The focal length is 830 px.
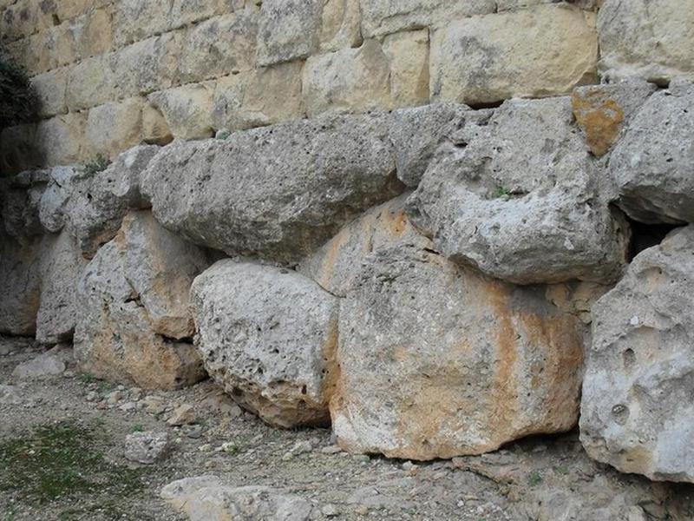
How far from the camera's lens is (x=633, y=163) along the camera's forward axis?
279cm

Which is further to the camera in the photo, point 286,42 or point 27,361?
point 27,361

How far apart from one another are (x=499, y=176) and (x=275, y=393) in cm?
149

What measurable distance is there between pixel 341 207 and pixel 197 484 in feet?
4.54

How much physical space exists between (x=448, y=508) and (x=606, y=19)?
1.90 metres

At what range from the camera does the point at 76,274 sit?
558 cm

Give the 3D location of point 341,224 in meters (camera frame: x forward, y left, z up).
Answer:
(3.96, 0.03, 0.17)

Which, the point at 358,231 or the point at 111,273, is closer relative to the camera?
the point at 358,231

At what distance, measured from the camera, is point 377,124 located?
366 cm

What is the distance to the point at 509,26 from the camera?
3.28 m

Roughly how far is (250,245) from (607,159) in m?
1.95

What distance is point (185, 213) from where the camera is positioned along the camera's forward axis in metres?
4.46

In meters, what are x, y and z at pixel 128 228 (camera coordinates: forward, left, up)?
(5.05, 1.33, 0.19)

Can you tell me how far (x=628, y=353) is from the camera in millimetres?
2859

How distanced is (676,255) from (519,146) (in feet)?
2.38

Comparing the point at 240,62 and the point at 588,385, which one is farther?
the point at 240,62

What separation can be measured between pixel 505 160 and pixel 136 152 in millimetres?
2646

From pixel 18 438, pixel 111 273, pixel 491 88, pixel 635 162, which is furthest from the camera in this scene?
pixel 111 273

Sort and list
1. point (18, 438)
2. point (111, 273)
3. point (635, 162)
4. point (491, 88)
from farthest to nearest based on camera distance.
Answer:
point (111, 273) → point (18, 438) → point (491, 88) → point (635, 162)

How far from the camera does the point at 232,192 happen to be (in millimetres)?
4164

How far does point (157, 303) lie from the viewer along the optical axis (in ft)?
15.9

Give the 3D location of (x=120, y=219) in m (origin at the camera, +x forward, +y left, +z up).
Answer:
(5.16, 1.41, 0.26)

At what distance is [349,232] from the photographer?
392 centimetres
